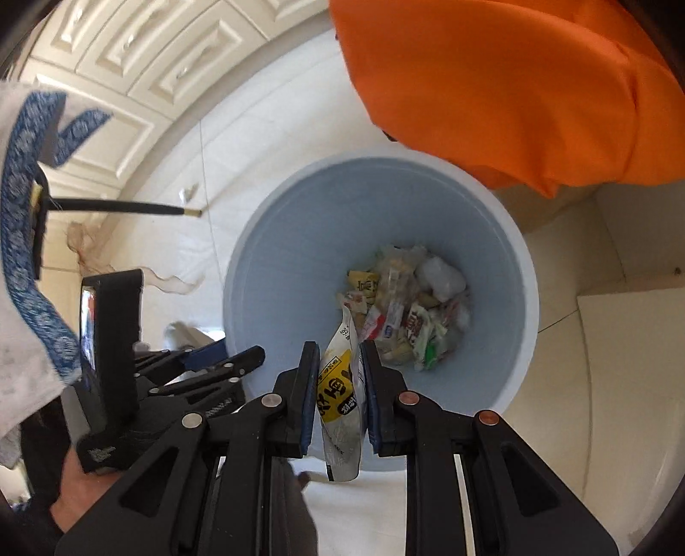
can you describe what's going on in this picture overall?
a black gripper is holding a crumpled white and yellow wrapper over a round pale blue-grey bin that has some wrappers and other litter in the bottom. there's bright orange fabric at the top right, and cream drawers at the top left. part of someone's hand and another black gripper-like device show on the left.

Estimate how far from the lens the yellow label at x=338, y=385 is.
9.6 centimeters

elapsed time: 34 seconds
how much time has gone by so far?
34 seconds have gone by.

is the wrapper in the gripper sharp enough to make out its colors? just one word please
yes

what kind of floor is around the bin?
pale, shiny tiles

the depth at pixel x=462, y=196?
16.1 centimeters

